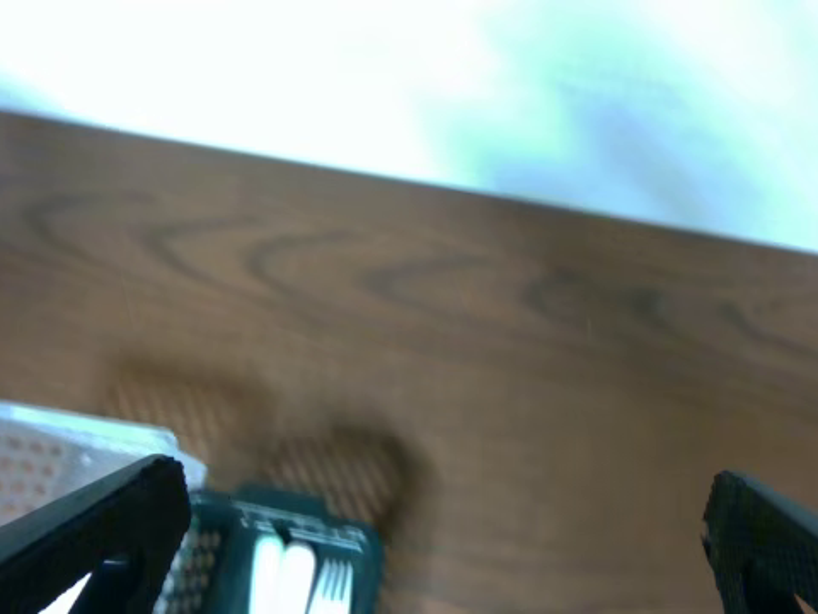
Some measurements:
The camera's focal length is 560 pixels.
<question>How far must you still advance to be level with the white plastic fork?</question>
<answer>19 cm</answer>
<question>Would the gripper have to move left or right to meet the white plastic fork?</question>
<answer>left</answer>
